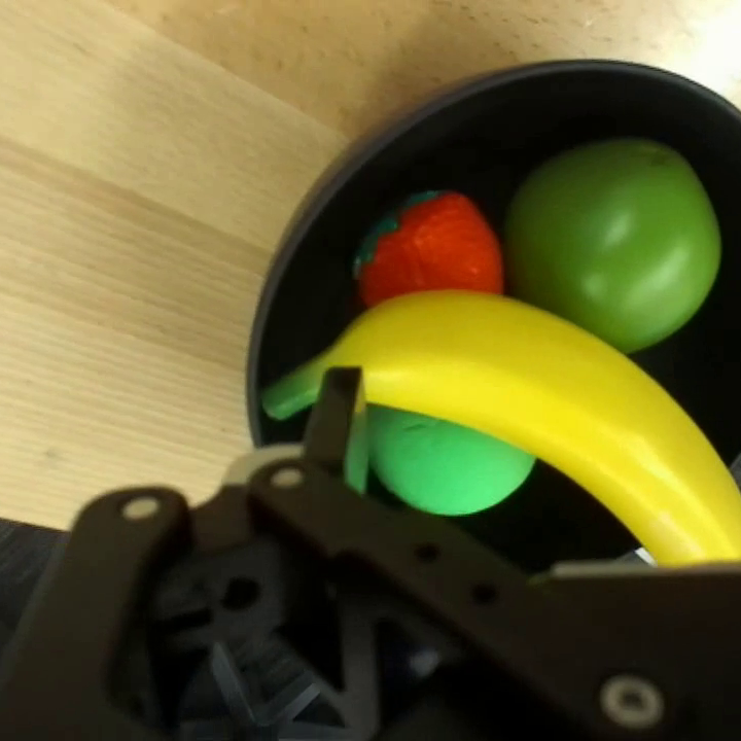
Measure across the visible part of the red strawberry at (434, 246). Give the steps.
Real span ≈ 3.7 cm
Opposite edges: (371, 253), (497, 240)
Apparent span = √((497 - 371)² + (253 - 240)²) = 127 px
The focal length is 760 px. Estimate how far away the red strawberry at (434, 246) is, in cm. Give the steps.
Depth = focal length · real span / apparent span = 760 · 3.7 / 127 = 22.1 cm
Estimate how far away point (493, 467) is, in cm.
22.4
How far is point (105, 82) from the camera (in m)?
0.204
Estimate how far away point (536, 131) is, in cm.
23.0
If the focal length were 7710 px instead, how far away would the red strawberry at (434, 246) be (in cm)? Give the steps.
Depth = focal length · real span / apparent span = 7710 · 3.7 / 127 = 224.6 cm
